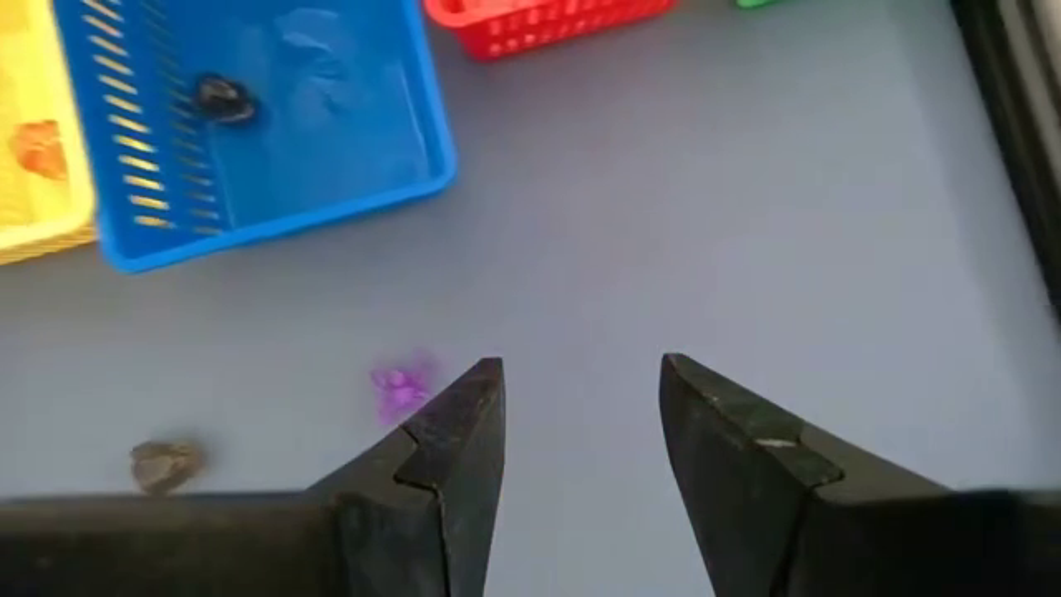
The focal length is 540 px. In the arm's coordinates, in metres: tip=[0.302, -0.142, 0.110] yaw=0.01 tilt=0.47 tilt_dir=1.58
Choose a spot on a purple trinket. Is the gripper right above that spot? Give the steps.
Purple trinket: at (402, 387)
Spot straight below the gripper: (553, 374)
Error right in the image ≈ -0.061 m
Error up in the image ≈ -0.005 m
Image right, in the arm's axes = (cos(yaw), sin(yaw)) = (cos(0.01), sin(0.01)) = (1.000, 0.010)
Image up, in the arm's axes = (-sin(yaw), cos(yaw)) = (-0.010, 1.000)
Move = error right * image right + error up * image up = -0.061 * (1.000, 0.010) + (-0.005) * (-0.010, 1.000) = (-0.061, -0.006) m
New position = tip + move = (0.302, -0.142) + (-0.061, -0.006) = (0.241, -0.148) m
Length of the move = sqrt((-0.061)^2 + (-0.006)^2) = 0.061 m
Lined up (within 0.02 m)? 0.061 >= 0.02, so no
